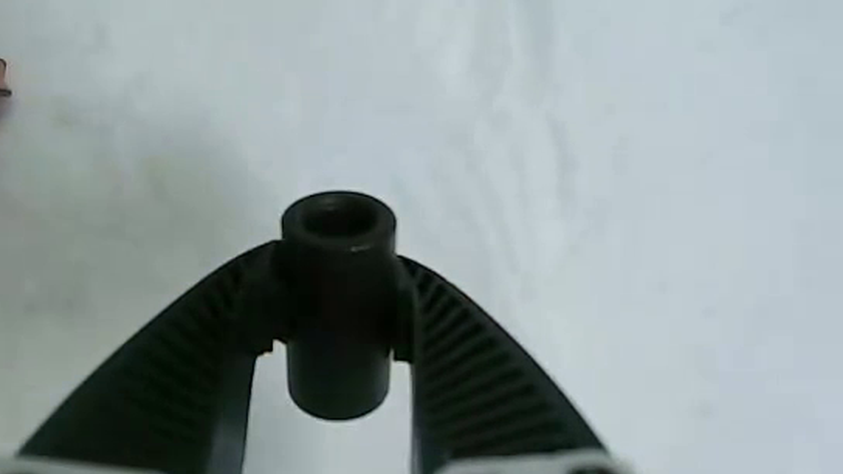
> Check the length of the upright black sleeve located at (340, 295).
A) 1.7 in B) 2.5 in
A)
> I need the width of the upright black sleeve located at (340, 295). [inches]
0.8 in.
